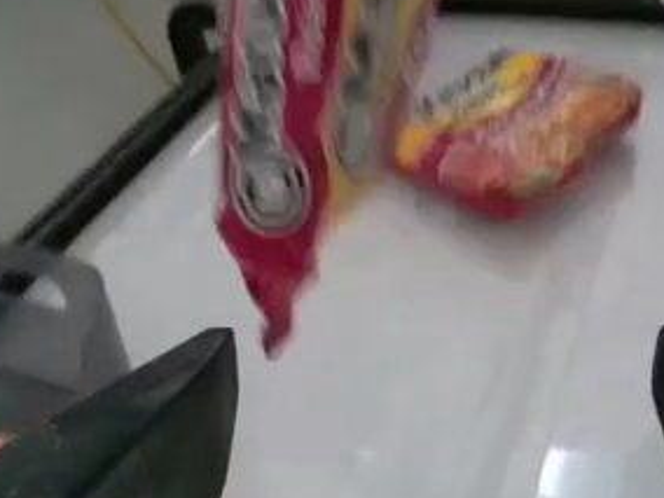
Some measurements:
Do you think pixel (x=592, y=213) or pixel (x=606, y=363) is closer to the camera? pixel (x=606, y=363)
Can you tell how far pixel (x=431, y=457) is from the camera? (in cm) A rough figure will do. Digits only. 30
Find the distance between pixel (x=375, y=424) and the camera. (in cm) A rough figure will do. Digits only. 31
